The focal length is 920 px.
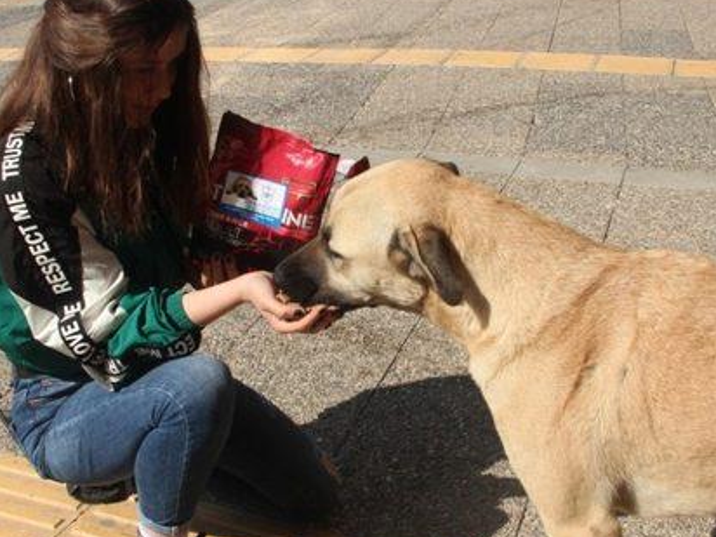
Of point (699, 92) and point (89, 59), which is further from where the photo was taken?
point (699, 92)

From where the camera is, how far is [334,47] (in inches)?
389

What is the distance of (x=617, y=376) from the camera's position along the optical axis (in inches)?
102

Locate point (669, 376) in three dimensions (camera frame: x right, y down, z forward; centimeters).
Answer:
(87, 30, 253)

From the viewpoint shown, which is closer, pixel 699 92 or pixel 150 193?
pixel 150 193

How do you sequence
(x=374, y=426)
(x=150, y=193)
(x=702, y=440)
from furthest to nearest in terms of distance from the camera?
1. (x=374, y=426)
2. (x=150, y=193)
3. (x=702, y=440)

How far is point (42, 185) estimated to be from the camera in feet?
9.17

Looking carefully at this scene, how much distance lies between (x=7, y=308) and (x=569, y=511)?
188 centimetres

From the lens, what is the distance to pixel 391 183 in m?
2.84

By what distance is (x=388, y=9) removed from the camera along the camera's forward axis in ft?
37.6

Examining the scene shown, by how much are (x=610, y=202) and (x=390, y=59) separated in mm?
3956

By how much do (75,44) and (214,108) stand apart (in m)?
5.59

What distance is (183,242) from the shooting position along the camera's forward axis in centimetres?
332

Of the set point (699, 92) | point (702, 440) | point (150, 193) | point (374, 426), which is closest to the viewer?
point (702, 440)

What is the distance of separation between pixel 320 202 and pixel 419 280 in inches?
18.3

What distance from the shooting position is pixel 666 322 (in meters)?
2.59

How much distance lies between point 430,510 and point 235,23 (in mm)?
9008

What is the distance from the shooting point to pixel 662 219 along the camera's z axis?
18.2 ft

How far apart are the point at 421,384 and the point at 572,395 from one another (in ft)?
5.37

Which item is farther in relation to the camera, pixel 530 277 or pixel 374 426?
pixel 374 426

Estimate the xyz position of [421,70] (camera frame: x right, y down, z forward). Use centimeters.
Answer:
(60, -188, 878)

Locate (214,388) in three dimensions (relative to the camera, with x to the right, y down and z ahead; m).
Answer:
(-0.45, 0.38, 2.90)

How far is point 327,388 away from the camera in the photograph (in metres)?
4.28
